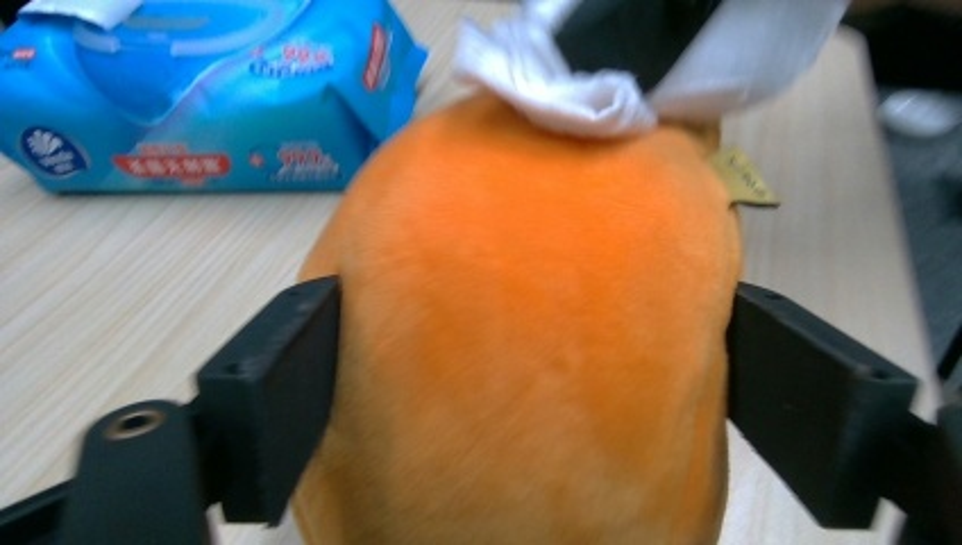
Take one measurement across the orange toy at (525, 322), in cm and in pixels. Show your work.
True size ≈ 6.4 cm
Endpoints: (342, 317), (725, 329)
Size in pixels = √((725 - 342)² + (329 - 317)²) = 383 px
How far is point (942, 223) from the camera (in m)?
1.121
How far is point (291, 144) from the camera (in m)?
0.236
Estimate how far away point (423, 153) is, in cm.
9.9
